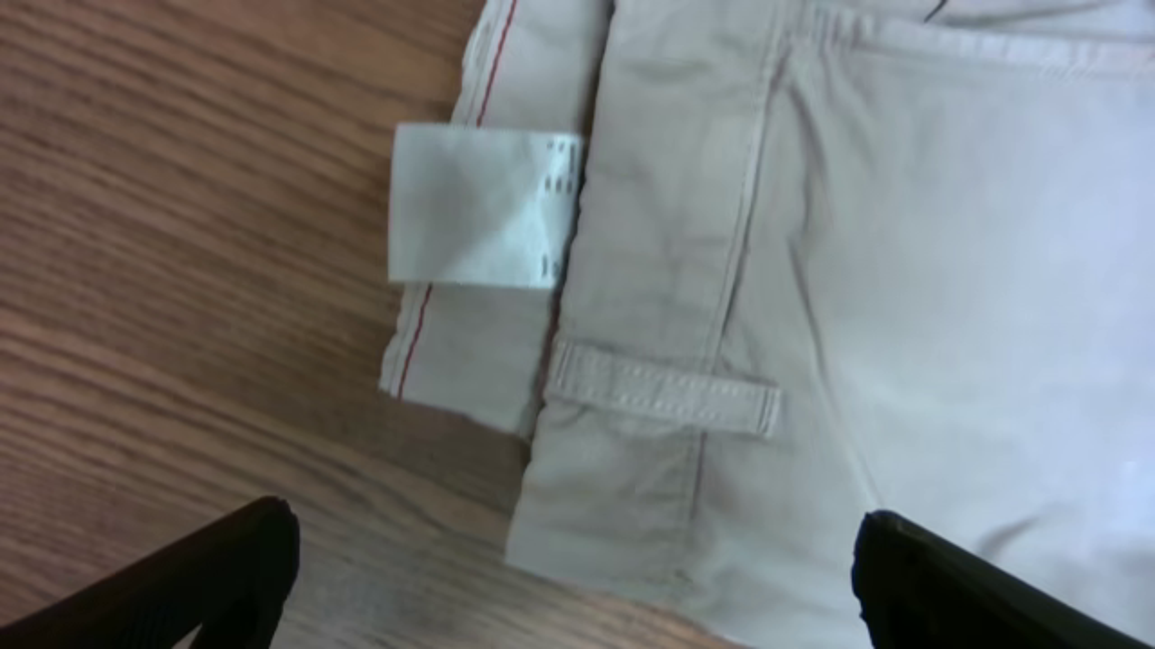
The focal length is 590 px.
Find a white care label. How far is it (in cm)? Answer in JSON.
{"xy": [488, 181], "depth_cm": 17.6}
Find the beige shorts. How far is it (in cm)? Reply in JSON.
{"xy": [852, 345], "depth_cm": 19.0}
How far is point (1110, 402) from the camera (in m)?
0.197
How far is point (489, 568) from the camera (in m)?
0.188
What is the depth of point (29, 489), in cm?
17.8
